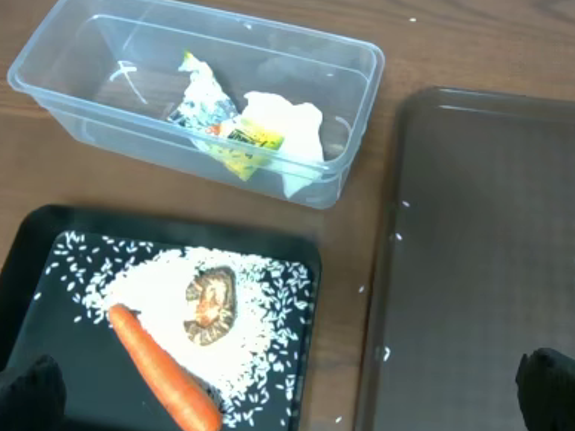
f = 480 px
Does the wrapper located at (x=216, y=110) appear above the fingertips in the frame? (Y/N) Y.
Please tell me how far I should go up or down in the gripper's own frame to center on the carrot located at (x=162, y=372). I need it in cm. In the gripper's own frame, the vertical correction needed to align with the carrot located at (x=162, y=372) is 21.0 centimeters down.
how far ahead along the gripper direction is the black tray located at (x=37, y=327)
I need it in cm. Around 26.0 centimeters to go.
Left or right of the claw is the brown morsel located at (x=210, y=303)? Confirmed: left.
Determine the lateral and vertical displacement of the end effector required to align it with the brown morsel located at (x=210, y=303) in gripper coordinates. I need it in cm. Move 6.8 centimeters to the left and 17.7 centimeters down.
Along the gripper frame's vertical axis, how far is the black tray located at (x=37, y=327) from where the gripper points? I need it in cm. In the gripper's frame, the vertical correction needed to align with the black tray located at (x=37, y=327) is 20.8 centimeters down.
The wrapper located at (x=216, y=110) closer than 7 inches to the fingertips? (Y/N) N.
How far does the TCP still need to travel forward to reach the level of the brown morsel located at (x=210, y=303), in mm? 254 millimeters ahead.
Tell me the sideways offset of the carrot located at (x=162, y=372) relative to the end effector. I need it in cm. 10.1 centimeters to the left, approximately.
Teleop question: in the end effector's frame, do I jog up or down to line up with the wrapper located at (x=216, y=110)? In gripper coordinates, pointing straight at the wrapper located at (x=216, y=110) requires the gripper to move down.
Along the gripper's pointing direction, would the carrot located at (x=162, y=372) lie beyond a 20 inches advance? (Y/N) N.
